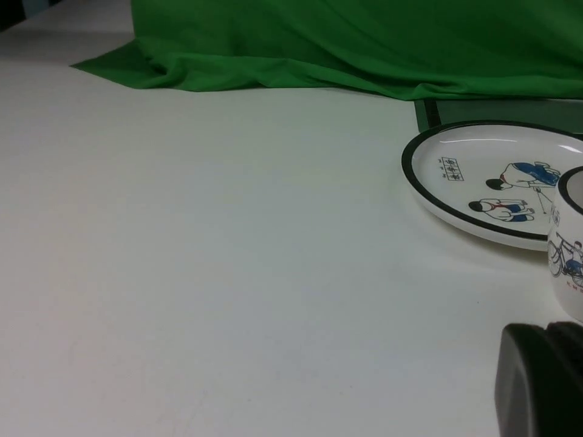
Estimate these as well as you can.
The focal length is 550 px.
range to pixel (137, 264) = 36.6 centimetres.
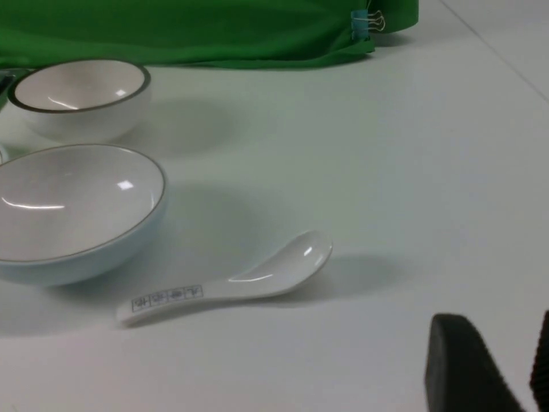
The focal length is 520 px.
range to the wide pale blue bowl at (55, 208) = 39.9 centimetres.
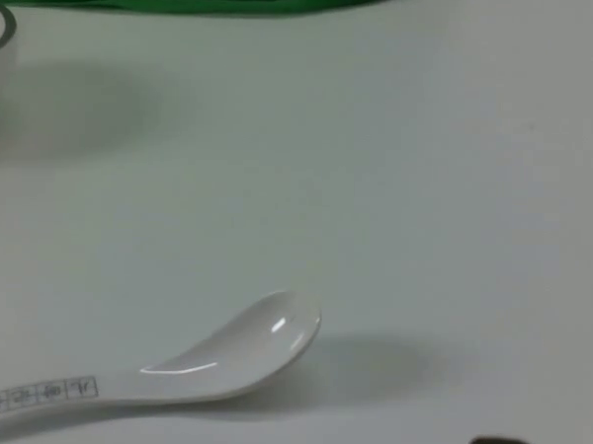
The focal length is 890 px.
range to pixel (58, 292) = 36.5 centimetres.
